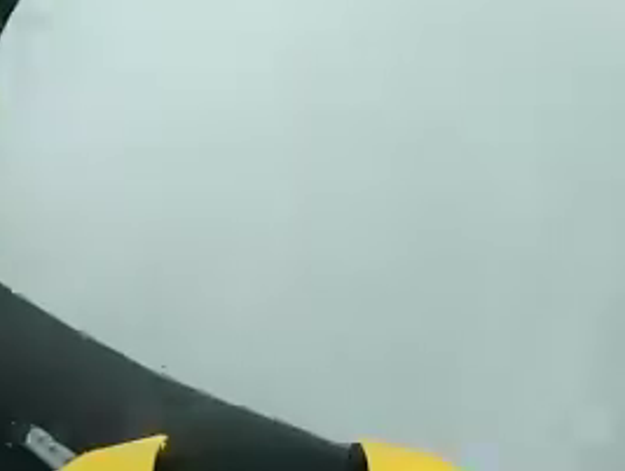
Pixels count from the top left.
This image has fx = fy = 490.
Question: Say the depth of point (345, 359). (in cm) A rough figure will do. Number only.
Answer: 58

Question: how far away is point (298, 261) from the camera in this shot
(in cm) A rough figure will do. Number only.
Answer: 61

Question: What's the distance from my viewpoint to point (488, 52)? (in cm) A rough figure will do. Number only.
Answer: 58

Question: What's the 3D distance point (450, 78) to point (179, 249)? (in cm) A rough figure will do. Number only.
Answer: 43

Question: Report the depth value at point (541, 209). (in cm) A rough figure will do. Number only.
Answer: 54

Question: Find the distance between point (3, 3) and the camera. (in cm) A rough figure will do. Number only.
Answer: 84

